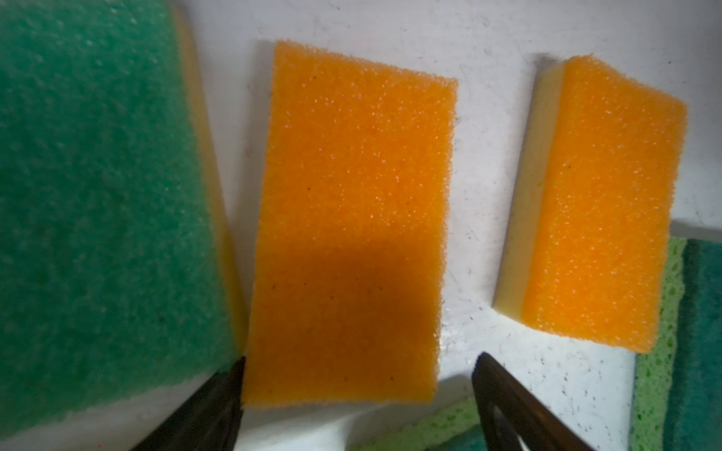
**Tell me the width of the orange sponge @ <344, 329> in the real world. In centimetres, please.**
approximately 7.1 centimetres

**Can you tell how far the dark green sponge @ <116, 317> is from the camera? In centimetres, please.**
approximately 7.6 centimetres

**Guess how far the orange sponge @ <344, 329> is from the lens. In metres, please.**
approximately 0.093 metres

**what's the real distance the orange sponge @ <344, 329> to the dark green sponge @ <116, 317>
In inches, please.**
approximately 2.8 inches

